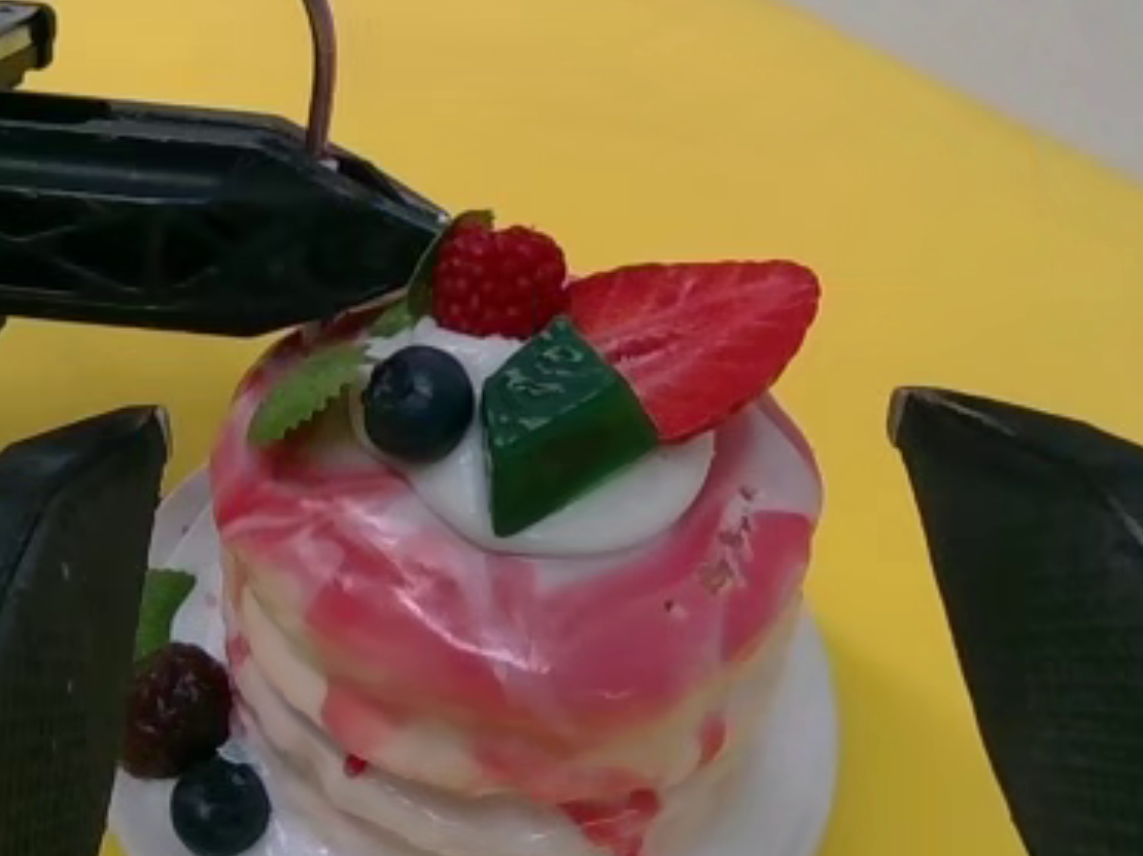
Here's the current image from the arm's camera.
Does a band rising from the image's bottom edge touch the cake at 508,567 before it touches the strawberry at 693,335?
yes
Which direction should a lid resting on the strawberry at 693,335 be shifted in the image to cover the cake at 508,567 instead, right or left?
left
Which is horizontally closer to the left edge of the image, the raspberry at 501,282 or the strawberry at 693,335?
the raspberry
